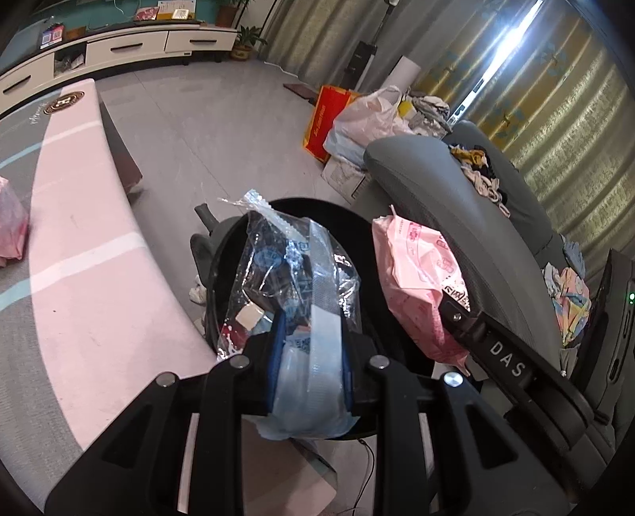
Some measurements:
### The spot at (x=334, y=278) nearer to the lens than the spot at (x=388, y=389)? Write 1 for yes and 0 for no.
0

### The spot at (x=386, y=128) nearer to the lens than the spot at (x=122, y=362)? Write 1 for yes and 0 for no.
0

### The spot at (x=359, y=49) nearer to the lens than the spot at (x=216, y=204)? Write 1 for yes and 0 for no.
0

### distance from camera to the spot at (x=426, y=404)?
6.1cm

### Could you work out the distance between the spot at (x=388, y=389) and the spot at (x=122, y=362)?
14.6cm

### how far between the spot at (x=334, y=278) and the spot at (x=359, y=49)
178.0cm

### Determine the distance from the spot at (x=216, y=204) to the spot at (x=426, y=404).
77.6cm

